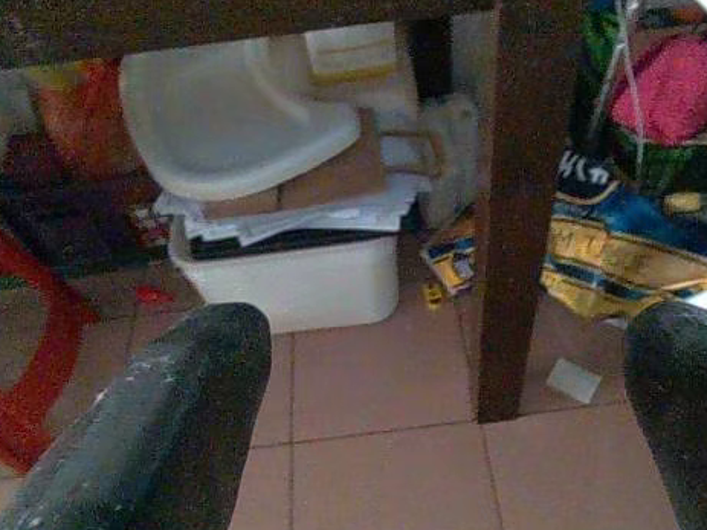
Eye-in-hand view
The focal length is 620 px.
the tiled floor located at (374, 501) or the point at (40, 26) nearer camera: point at (40, 26)
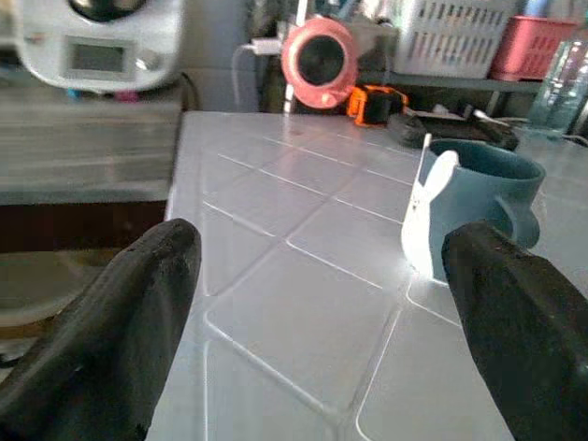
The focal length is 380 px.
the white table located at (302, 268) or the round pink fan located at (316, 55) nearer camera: white table
